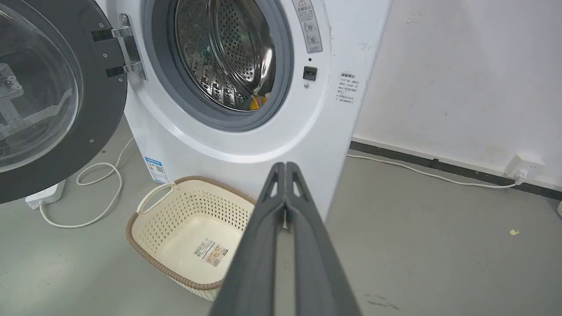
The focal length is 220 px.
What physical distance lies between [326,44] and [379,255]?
0.586 meters

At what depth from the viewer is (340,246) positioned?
0.641 m

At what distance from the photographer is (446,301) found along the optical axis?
52.6 centimetres

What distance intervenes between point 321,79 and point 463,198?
0.814 metres

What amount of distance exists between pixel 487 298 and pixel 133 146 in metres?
1.356

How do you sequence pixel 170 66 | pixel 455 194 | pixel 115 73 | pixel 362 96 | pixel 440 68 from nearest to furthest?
pixel 362 96, pixel 115 73, pixel 170 66, pixel 440 68, pixel 455 194

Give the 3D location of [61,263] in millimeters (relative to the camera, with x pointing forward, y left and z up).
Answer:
(556, 598, -291)

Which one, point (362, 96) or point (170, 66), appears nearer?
point (362, 96)

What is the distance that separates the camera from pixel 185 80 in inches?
21.76

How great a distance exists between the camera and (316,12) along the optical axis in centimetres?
31.7

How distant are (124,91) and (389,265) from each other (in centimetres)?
81.9

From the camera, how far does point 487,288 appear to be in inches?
21.57

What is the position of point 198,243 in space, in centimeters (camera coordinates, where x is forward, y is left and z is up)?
(61.7, 23.5, -25.0)

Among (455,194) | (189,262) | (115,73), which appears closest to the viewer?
(115,73)

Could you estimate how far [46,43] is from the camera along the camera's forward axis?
12.05 inches

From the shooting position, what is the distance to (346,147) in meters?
0.411

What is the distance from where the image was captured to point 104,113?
0.471m

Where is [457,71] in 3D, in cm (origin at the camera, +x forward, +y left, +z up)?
(70.4, -60.0, 29.0)

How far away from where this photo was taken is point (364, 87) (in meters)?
0.340

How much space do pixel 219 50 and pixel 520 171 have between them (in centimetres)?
123.7

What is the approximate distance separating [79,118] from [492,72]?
116.0 centimetres

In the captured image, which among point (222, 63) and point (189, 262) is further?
point (222, 63)

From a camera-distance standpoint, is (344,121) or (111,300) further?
(111,300)
